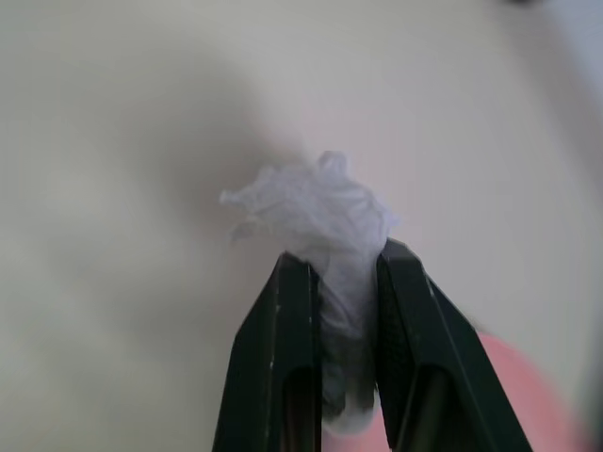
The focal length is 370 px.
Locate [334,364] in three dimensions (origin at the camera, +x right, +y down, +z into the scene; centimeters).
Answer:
(0.7, 2.7, 7.2)

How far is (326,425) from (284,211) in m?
0.045

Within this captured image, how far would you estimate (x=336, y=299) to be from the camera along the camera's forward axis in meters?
0.072

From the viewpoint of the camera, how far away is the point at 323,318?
0.072m

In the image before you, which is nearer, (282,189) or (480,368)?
(480,368)

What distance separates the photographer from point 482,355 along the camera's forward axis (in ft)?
0.200

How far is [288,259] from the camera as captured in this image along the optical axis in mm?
76

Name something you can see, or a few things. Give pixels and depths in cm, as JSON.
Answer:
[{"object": "white paper ball", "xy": [311, 207], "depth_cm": 7.9}]

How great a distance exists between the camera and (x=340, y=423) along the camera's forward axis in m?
0.075

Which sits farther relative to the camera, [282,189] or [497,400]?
[282,189]

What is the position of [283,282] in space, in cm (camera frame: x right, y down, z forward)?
(-0.3, 1.1, 6.8)

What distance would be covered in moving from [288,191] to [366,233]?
0.019 meters

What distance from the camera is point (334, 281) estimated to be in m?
0.072

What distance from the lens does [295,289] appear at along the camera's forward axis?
0.218ft

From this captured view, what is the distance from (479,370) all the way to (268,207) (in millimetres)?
50

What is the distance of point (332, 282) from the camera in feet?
0.237
